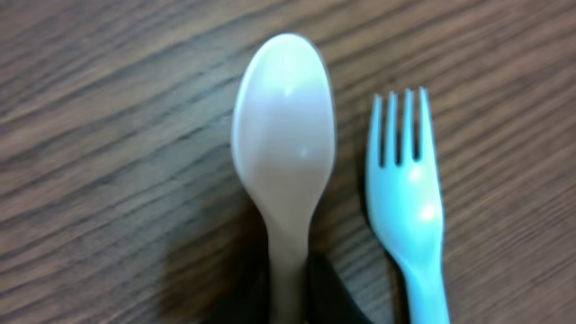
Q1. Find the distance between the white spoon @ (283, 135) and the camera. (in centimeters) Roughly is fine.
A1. ~9 cm

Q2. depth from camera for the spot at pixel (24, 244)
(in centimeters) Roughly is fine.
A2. ~9 cm

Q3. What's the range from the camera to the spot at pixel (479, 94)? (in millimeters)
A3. ~104 mm

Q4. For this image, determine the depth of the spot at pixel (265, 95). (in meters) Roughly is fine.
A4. ~0.09 m

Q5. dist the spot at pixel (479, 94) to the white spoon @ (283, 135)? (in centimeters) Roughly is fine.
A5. ~7 cm

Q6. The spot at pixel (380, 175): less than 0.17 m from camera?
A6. yep

